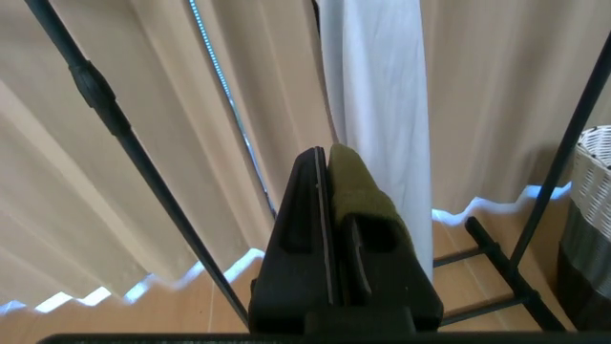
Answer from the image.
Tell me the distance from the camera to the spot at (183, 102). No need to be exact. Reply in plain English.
The distance between the lens and the spot at (183, 102) is 675 millimeters.
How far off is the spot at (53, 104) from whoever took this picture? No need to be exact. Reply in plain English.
From the viewpoint of this photo, the spot at (53, 104) is 619 millimeters away.
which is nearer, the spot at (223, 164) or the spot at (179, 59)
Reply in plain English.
Out of the spot at (223, 164) and the spot at (179, 59), closest to the camera is the spot at (179, 59).
